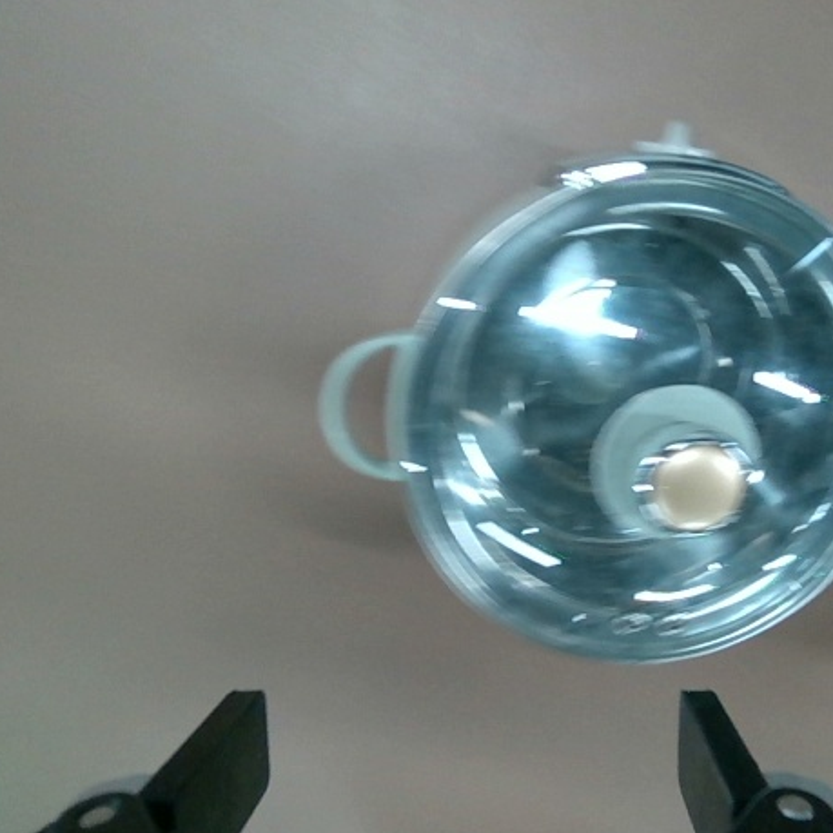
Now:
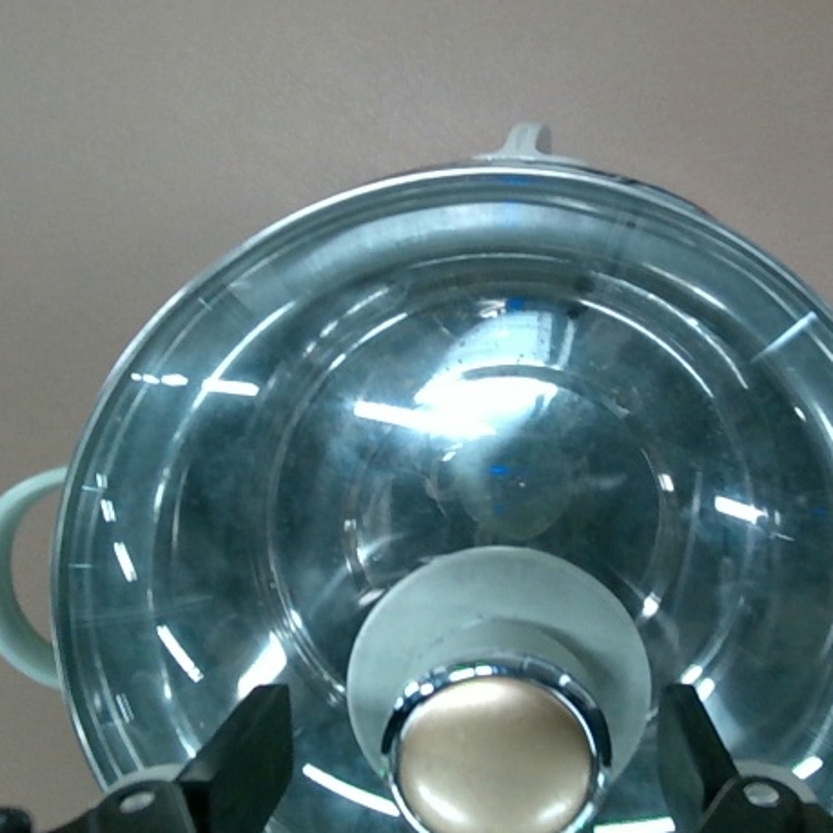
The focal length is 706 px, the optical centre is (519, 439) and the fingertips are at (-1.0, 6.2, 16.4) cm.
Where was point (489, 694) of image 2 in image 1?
[694, 455]
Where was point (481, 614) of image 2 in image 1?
[675, 420]
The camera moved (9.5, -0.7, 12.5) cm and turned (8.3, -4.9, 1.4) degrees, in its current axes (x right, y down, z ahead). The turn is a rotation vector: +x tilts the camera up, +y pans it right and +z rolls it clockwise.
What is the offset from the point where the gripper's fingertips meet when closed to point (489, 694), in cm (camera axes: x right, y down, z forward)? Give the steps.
Same point in image 1: (694, 455)
Lens distortion: small
With the camera's turn undone = (694, 455) rotated by (-8.3, 4.9, -1.4) degrees = (764, 555)
Disparity in x = 764 - 489 = 275 px
Pixels from centre = 764 - 519 = 245 px
Depth = (focal length * move right - pixels from centre * move ahead) / disparity = (706 * 9.5 - 245 * 12.5) / 275 = (6707 - 3062.5) / 275 = 3644.5 / 275 = 13.3 cm
Right of the camera = (x - centre x) * depth / focal length = (489 - 519) * 13.3 / 706 = -0.6 cm
Down from the camera = (y - centre y) * depth / focal length = (694 - 439) * 13.3 / 706 = 4.8 cm
From the fingertips = (right, down, depth) - fingertips = (-0.6, 4.8, 13.3) - (-1.0, 6.2, 16.4) = (0.4, -1.4, -3.1) cm
Between the fingers? maybe
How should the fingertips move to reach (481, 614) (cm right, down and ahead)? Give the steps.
Same point in image 1: (675, 420)
Lens distortion: small
With the camera's turn undone = (675, 420) rotated by (-8.3, 4.9, -1.4) degrees = (742, 519)
Disparity in x = 742 - 481 = 261 px
Pixels from centre = 742 - 519 = 223 px
Depth = (focal length * move right - pixels from centre * move ahead) / disparity = (706 * 9.5 - 223 * 12.5) / 261 = (6707 - 2787.5) / 261 = 3919.5 / 261 = 15.0 cm
Right of the camera = (x - centre x) * depth / focal length = (481 - 519) * 15.0 / 706 = -0.8 cm
Down from the camera = (y - centre y) * depth / focal length = (614 - 439) * 15.0 / 706 = 3.7 cm
From the fingertips = (right, down, depth) - fingertips = (-0.8, 3.7, 15.0) - (-1.0, 6.2, 16.4) = (0.2, -2.5, -1.4) cm
Between the fingers? no
